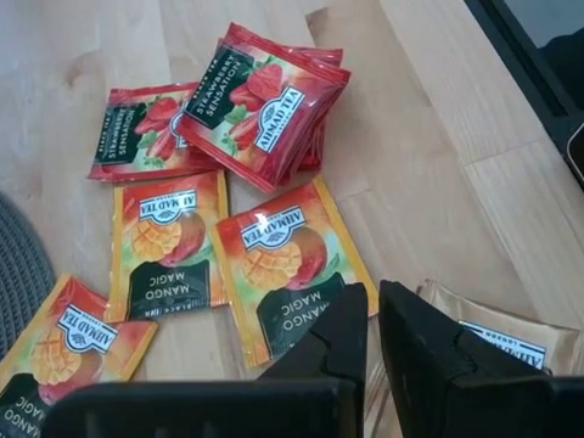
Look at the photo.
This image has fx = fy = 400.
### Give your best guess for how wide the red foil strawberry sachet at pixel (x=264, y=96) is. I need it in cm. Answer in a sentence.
It's about 7.0 centimeters across.

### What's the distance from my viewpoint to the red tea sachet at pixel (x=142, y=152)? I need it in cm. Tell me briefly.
22.6 centimeters, roughly.

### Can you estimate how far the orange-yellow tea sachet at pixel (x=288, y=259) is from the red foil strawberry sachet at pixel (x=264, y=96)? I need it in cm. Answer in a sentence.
The distance is about 7.9 centimeters.

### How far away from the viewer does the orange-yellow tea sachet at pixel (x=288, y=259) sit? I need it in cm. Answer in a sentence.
It's roughly 18.4 centimeters from the lens.

